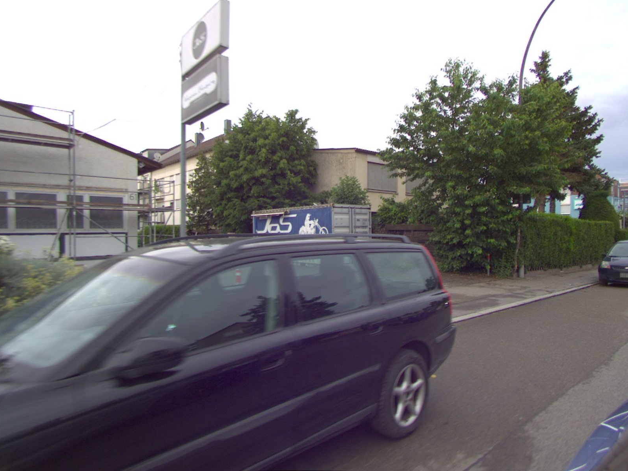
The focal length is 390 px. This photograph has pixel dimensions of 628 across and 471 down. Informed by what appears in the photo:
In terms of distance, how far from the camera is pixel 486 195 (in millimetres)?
12663

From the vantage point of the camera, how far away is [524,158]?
13.2 metres

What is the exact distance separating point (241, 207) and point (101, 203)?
352 inches

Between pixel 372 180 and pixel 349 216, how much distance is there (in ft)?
23.6

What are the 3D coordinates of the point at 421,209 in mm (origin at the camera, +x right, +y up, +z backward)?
(4345, 1020, -15949)

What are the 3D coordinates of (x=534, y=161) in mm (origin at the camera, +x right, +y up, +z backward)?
(6888, 2239, -12406)

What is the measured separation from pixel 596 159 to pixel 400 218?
15.3 meters

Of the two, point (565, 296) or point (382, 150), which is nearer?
point (565, 296)

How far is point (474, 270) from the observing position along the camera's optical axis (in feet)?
46.7

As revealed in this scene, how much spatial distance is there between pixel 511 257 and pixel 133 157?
565 inches

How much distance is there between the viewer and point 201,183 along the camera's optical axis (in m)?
26.8

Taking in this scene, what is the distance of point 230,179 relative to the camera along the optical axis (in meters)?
23.6

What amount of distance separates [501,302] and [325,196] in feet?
48.0

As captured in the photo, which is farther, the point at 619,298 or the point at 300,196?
the point at 300,196

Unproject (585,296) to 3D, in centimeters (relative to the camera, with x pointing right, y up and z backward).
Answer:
(684, -148, -1011)

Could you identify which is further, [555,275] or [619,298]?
[555,275]

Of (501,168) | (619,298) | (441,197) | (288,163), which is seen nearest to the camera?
(619,298)

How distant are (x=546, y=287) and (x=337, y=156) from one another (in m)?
14.2

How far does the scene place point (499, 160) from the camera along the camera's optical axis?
12.5 meters

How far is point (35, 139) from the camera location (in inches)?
470

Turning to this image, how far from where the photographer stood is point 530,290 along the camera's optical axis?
1056 centimetres

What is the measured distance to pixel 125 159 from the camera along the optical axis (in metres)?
14.8

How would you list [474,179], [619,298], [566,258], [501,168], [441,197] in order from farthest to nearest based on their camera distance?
1. [566,258]
2. [441,197]
3. [474,179]
4. [501,168]
5. [619,298]
